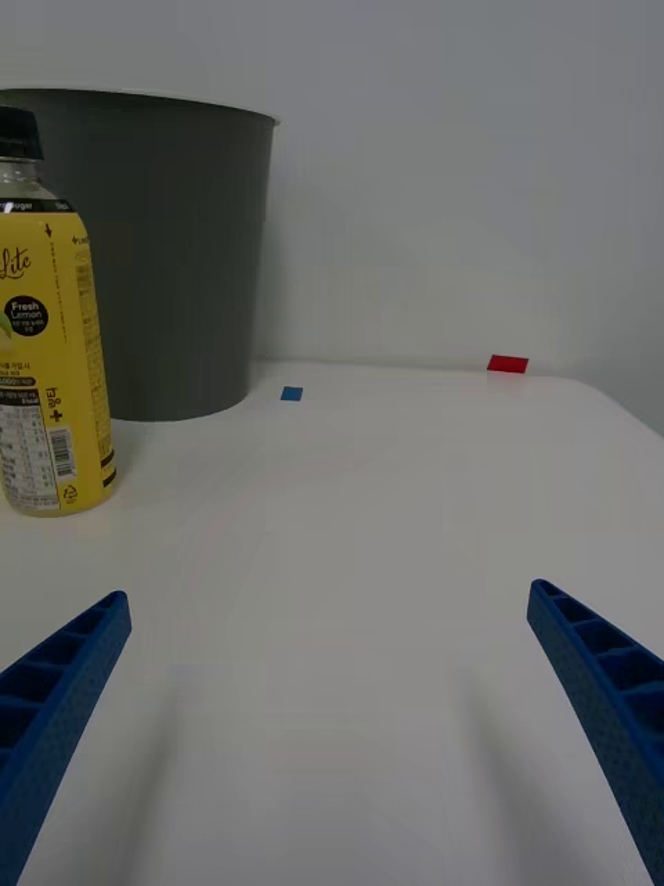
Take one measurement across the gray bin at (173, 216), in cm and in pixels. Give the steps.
Real span ~ 20.3 cm
Edges: (109, 389), (139, 94)
Span in pixels = sqrt((139 - 109)**2 + (389 - 94)**2) = 297 px
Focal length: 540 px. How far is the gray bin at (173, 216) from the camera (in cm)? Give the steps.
Depth = focal length * real span / span in pixels = 540 * 20.3 / 297 = 36.9 cm
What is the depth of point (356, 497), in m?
0.35
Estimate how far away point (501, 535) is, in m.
0.33
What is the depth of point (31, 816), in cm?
8.8
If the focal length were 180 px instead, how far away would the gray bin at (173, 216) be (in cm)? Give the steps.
Depth = focal length * real span / span in pixels = 180 * 20.3 / 297 = 12.3 cm
